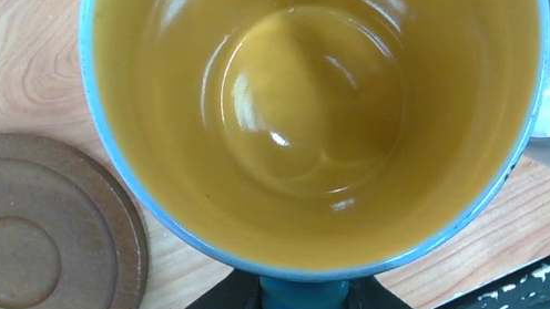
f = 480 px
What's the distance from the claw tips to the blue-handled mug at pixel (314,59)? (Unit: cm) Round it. 6
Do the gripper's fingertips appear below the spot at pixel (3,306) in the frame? no
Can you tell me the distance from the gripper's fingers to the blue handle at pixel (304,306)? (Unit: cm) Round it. 5
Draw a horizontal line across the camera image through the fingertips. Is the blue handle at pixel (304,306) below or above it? below
